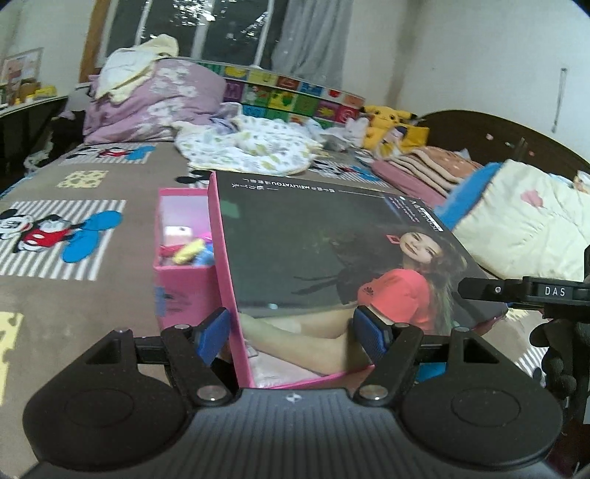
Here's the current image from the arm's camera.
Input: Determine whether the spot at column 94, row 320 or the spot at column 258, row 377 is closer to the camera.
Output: The spot at column 258, row 377.
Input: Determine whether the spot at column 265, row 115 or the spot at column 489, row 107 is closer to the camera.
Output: The spot at column 489, row 107.
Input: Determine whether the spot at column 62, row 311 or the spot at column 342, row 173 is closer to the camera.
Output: The spot at column 62, row 311.
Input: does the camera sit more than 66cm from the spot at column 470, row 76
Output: Yes.
